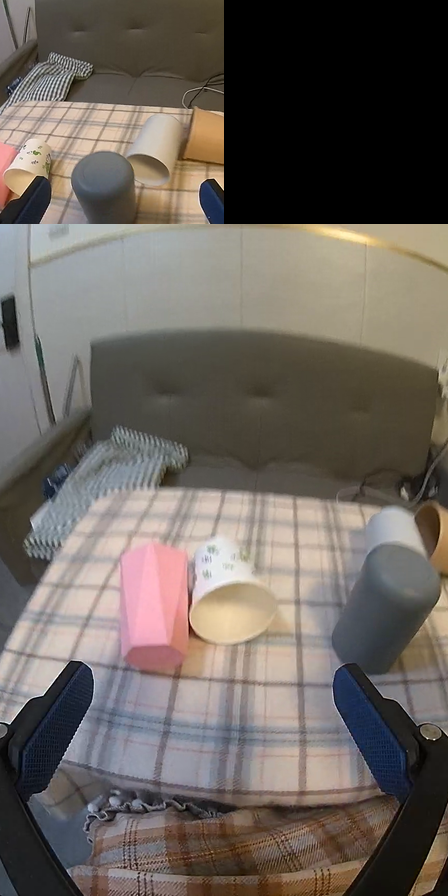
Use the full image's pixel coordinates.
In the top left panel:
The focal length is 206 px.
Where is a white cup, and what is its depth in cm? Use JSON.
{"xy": [154, 154], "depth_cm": 26.4}
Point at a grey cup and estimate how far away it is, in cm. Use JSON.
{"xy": [104, 192], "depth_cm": 19.0}
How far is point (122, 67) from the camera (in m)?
0.992
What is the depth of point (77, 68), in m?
1.002
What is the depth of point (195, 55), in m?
0.869
